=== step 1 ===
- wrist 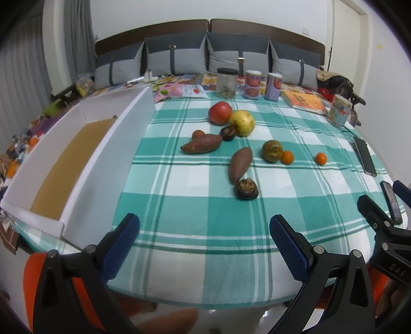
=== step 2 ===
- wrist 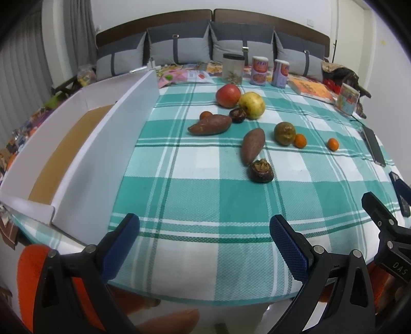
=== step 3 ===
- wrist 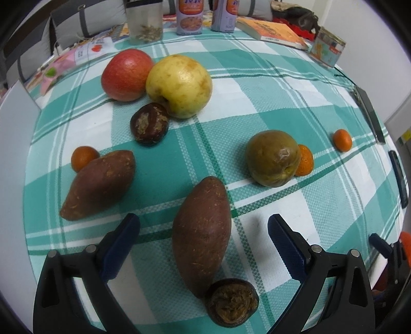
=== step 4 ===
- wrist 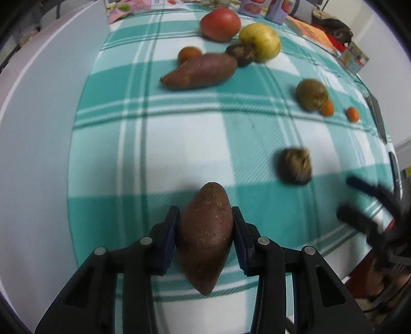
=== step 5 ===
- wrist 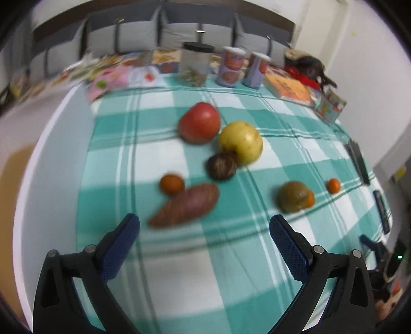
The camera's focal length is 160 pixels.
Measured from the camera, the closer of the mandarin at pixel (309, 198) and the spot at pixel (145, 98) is the mandarin at pixel (309, 198).
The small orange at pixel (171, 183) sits 7.3 inches from the camera.
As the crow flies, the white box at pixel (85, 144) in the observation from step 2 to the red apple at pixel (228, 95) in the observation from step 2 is 13.1 inches.
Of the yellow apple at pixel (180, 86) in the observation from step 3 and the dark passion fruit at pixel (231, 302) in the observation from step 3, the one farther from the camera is the yellow apple.
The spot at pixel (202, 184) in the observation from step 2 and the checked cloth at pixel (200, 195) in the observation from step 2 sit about 0.7 inches from each other.
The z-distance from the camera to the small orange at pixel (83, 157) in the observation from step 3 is 4.4 inches.
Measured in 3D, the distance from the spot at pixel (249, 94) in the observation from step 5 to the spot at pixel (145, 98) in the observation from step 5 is 11.4 inches.
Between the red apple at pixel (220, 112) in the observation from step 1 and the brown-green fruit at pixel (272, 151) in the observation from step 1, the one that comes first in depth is the brown-green fruit.
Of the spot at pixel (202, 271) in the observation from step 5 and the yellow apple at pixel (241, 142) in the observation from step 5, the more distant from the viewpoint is the yellow apple at pixel (241, 142) in the observation from step 5.
